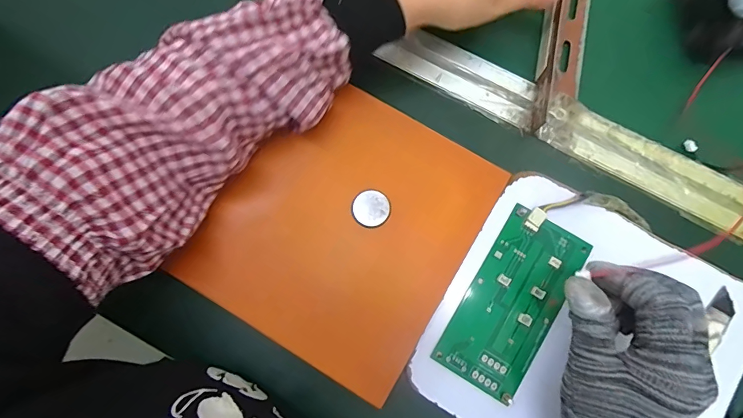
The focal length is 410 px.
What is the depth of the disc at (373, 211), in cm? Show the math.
Edge pixels: (350, 208), (390, 208)
Real span: about 3.1 cm
Span in the image = 390 - 350 = 40 px
Distance from the camera = focal length * real span / span in the image = 410 * 3.1 / 40 = 31.8 cm
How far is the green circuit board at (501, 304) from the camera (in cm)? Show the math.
Edge pixels: (557, 226), (469, 383)
Real span: about 13.4 cm
Span in the image = sqrt((557 - 469)^2 + (383 - 226)^2) = 180 px
Distance from the camera = focal length * real span / span in the image = 410 * 13.4 / 180 = 30.5 cm
